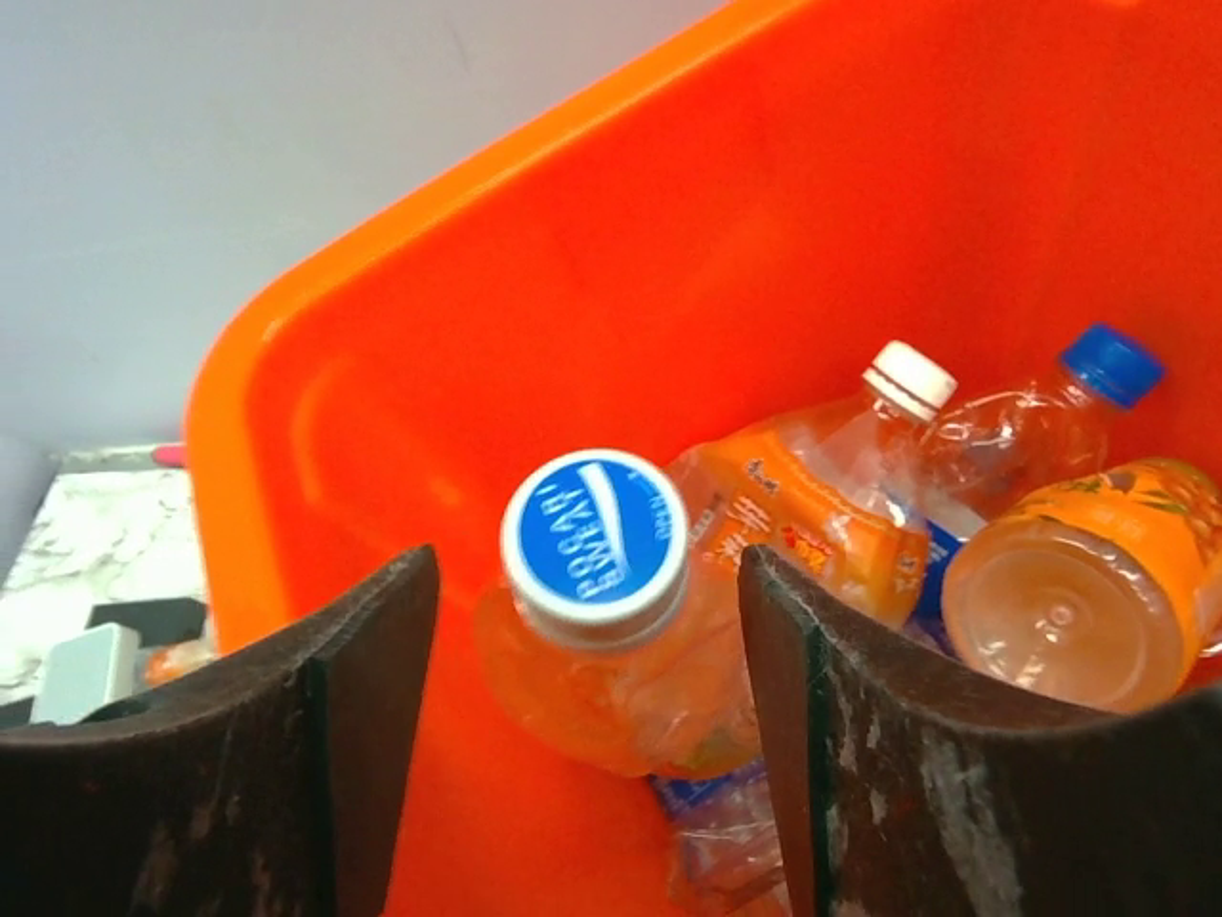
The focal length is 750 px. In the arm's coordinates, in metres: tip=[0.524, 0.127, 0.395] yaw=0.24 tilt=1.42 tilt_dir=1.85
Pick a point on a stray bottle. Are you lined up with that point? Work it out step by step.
Stray bottle: at (575, 621)
Going straight down, the gripper lands at: (607, 588)
Error right in the picture ~ -0.007 m
Error up in the picture ~ -0.007 m
Picture right, in the arm's axes = (cos(yaw), sin(yaw)) = (cos(0.24), sin(0.24)) = (0.971, 0.238)
Picture up, in the arm's axes = (-sin(yaw), cos(yaw)) = (-0.238, 0.971)
Move = error right * picture right + error up * picture up = -0.007 * (0.971, 0.238) + (-0.007) * (-0.238, 0.971) = (-0.005, -0.008) m
New position = tip + move = (0.524, 0.127) + (-0.005, -0.008) = (0.519, 0.119) m
Length of the move = sqrt((-0.005)**2 + (-0.008)**2) = 0.009 m
Lined up (within 0.02 m)? 0.009 < 0.02, so yes
